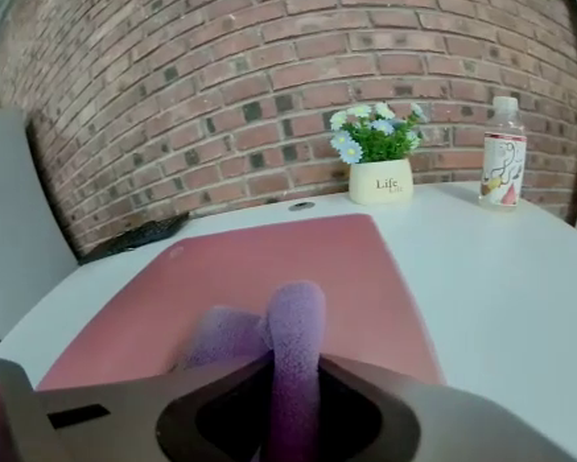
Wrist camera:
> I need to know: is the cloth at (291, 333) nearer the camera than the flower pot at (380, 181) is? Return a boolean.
true
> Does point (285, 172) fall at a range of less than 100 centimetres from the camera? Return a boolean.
true
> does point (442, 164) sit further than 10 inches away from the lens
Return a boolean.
true
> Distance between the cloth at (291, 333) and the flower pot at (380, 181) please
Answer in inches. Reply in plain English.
A straight line from the cloth at (291, 333) to the flower pot at (380, 181) would be 12.9 inches long.
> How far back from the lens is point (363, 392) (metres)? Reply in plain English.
In camera coordinates, point (363, 392) has a depth of 0.057 metres.
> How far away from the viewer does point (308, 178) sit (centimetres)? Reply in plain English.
Point (308, 178) sits 50.1 centimetres from the camera.
